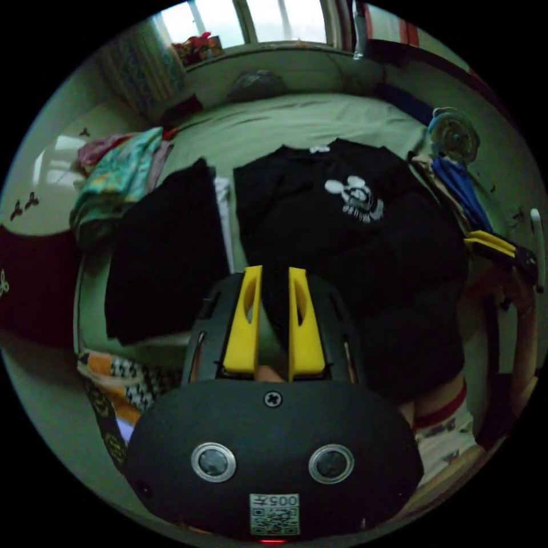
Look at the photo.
> I want to know how far the surface at <403, 331> is from the camera. [cm] Roughly is fine.
25 centimeters
> Is the surface at <383, 363> less than 56 centimeters away from where the picture was taken?
yes
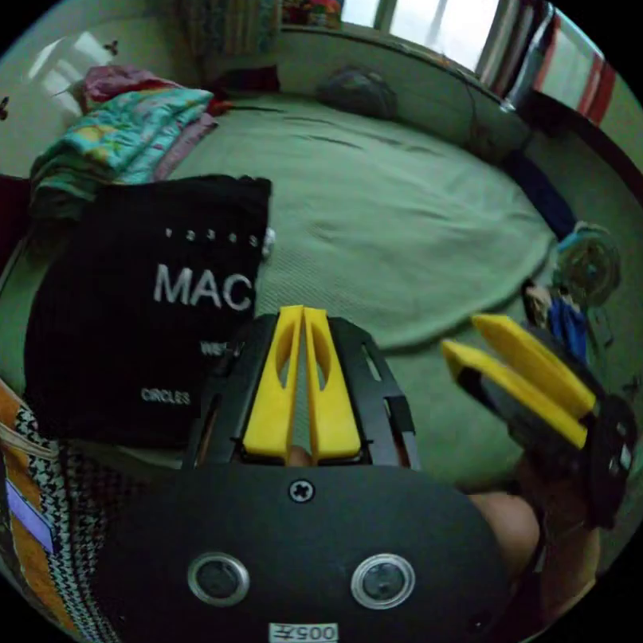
> I want to know how far the surface at <464, 303> is from the camera. [cm] Roughly is fine.
39 centimeters
> Is the surface at <325, 179> less than 100 centimeters away from where the picture was taken?
yes
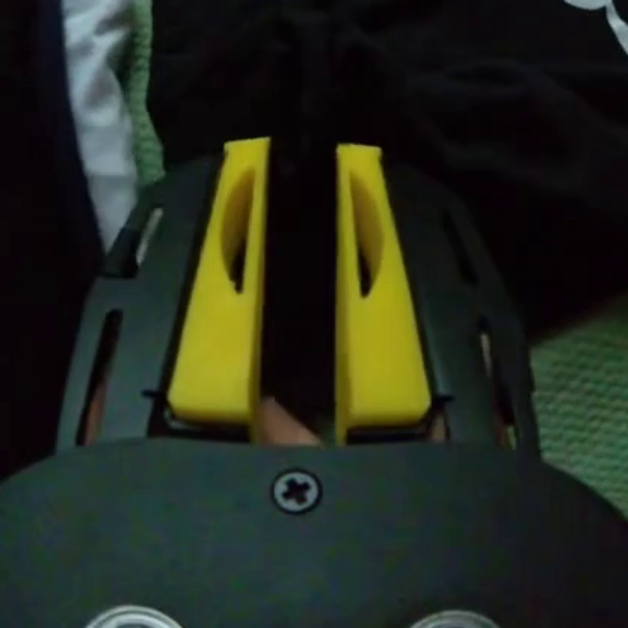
> I want to know how far the surface at <224, 418> is from the camera. [cm] Roughly is fine.
7 centimeters
> Is the surface at <367, 328> less than 3 centimeters away from where the picture was taken?
no
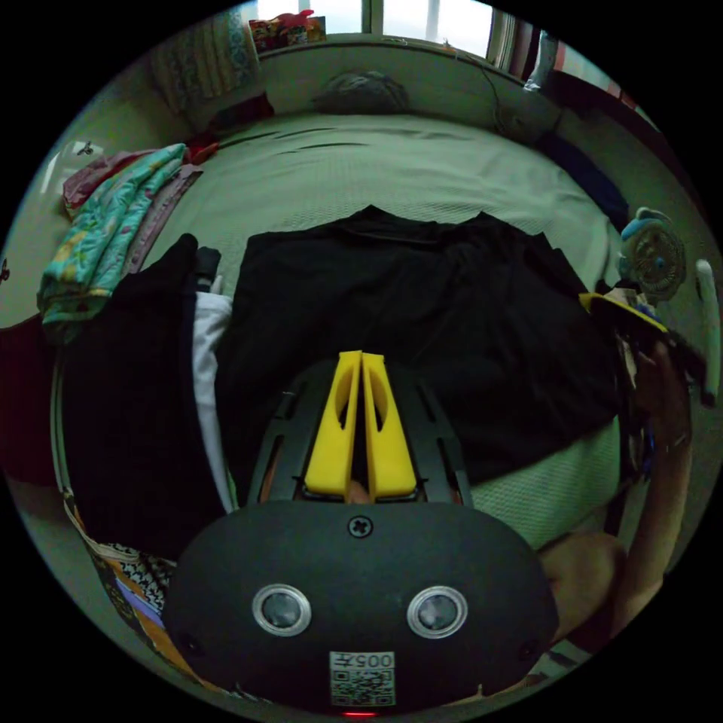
> I want to know how far the surface at <378, 196> is from the camera. [cm] Roughly is fine.
29 centimeters
> Is the surface at <235, 376> less than 11 centimeters away from where the picture was taken?
no
